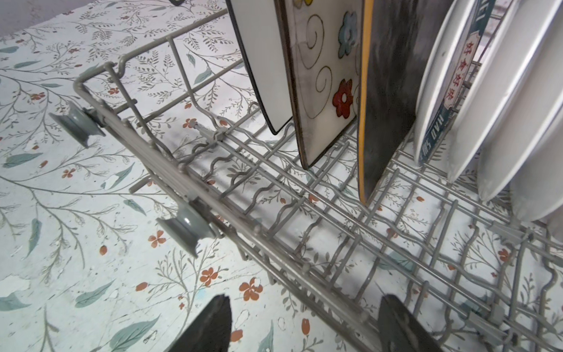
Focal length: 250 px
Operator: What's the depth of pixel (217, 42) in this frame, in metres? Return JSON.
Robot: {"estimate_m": 0.410}
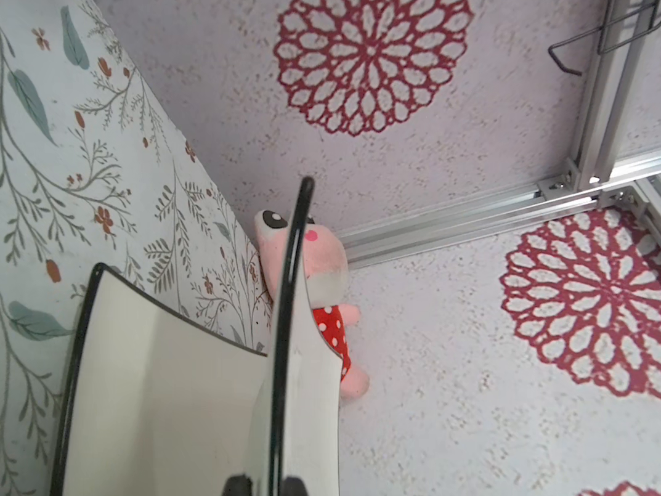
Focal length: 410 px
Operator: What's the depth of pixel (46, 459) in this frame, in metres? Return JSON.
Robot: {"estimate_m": 0.138}
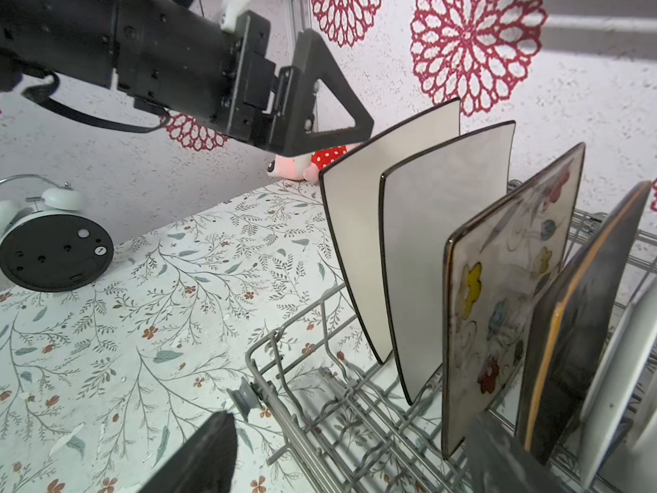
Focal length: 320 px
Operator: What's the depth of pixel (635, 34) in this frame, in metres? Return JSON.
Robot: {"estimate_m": 0.321}
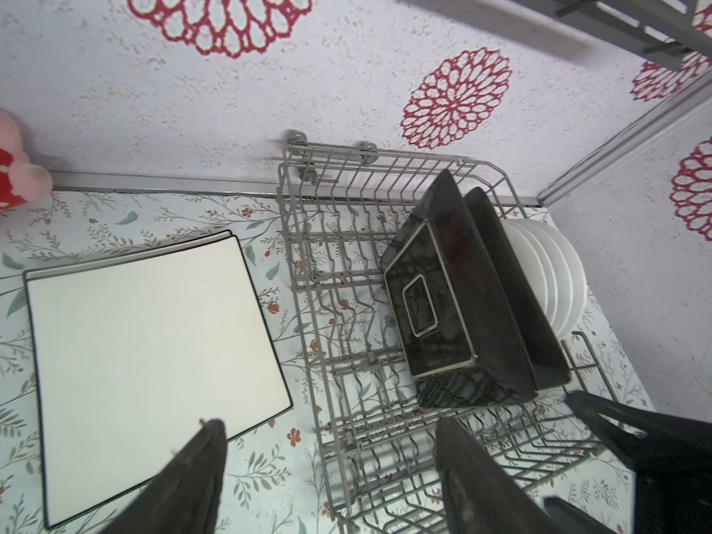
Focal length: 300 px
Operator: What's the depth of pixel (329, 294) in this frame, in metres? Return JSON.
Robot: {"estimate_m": 0.443}
